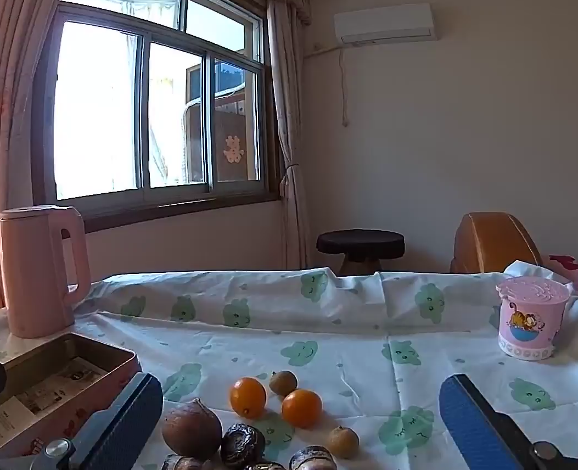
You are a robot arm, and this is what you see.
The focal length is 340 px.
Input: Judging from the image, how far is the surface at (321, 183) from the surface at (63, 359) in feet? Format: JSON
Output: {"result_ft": 8.2}
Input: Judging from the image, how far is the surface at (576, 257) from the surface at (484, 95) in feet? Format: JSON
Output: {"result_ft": 4.5}
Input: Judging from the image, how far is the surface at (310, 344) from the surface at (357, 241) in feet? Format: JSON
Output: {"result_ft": 5.7}
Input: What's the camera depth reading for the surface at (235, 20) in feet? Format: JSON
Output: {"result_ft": 7.4}
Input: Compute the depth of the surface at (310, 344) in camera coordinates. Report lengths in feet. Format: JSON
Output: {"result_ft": 1.4}
